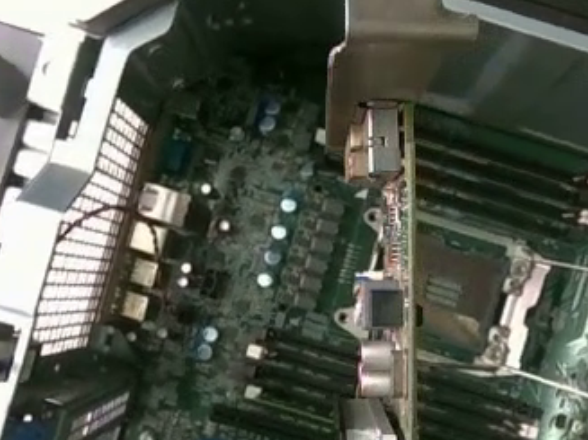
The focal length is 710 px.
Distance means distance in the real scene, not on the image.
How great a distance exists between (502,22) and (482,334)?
0.183 metres

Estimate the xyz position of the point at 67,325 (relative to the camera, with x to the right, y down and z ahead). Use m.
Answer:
(-0.098, 0.047, 0.311)

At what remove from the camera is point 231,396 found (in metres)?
0.374

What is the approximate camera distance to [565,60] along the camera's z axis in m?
0.265

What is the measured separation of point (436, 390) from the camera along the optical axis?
36.8cm

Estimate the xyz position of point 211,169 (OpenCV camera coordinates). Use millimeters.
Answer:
(-43, -26, 387)

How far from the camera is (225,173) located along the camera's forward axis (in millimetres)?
387

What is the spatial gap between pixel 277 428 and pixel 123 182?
0.147 m

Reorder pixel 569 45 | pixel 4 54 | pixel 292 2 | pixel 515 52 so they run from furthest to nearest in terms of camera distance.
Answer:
1. pixel 4 54
2. pixel 292 2
3. pixel 515 52
4. pixel 569 45

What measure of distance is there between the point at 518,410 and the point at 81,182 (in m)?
0.250

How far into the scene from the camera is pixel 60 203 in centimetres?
23.9

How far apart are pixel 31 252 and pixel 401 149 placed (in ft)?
0.458

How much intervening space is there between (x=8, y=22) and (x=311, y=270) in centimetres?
22.3

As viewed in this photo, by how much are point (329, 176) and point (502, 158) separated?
0.093m

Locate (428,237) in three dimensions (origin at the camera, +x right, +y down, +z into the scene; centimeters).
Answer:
(7.2, 1.0, 37.7)

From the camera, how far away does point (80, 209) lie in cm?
28.6

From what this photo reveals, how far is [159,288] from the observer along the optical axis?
369mm

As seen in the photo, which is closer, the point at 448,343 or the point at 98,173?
the point at 98,173

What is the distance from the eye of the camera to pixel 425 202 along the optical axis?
1.243 ft

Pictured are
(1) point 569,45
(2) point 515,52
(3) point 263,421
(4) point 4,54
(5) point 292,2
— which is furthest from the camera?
(4) point 4,54

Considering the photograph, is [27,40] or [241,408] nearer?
[241,408]

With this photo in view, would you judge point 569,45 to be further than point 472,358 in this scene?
No

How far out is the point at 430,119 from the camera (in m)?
0.383
